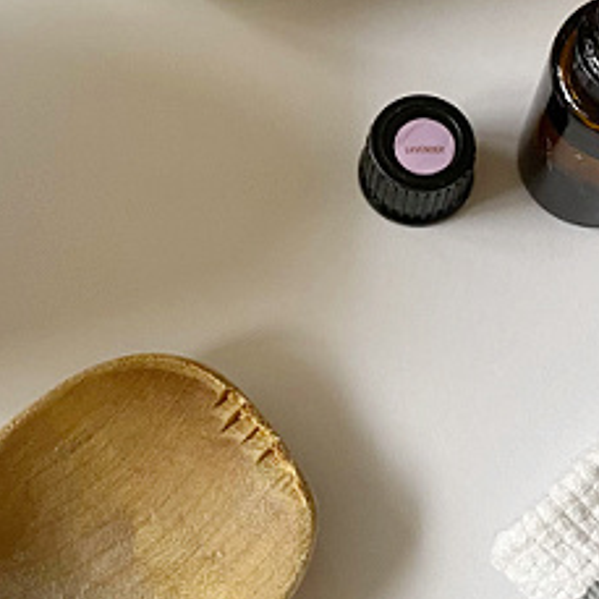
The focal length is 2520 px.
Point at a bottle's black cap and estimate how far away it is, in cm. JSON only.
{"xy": [417, 160], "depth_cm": 41.7}
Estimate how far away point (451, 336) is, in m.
0.422
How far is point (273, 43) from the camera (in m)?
0.440
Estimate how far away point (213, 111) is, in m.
0.436
